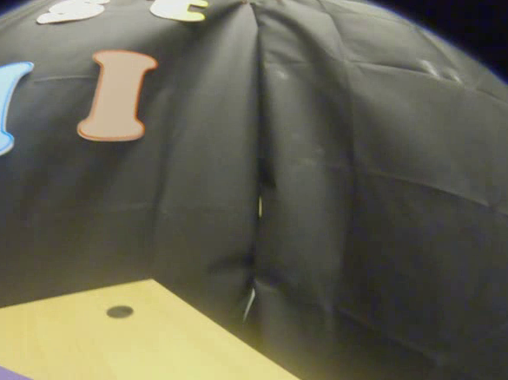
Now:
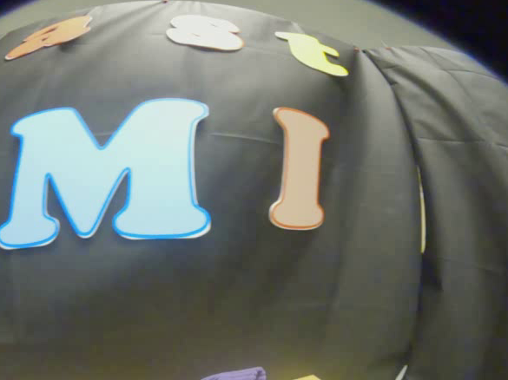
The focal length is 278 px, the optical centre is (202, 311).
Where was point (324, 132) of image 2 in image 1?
[150, 64]
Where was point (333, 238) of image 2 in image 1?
[157, 148]
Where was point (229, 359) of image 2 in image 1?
[56, 264]
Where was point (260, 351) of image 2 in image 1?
[87, 255]
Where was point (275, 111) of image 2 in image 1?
[96, 53]
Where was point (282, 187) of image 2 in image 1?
[92, 108]
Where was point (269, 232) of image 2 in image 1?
[82, 146]
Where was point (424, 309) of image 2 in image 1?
[264, 209]
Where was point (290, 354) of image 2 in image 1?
[121, 257]
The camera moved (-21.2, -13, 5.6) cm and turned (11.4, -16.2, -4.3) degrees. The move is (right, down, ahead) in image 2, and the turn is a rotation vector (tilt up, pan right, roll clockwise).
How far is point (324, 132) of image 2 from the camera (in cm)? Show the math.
Match in image 1: (150, 64)
Lens distortion: too large to triangulate
Depth by eye ~ 43.5 cm
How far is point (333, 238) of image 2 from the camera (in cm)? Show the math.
Match in image 1: (157, 148)
Lens distortion: too large to triangulate
Depth by eye ~ 53.5 cm
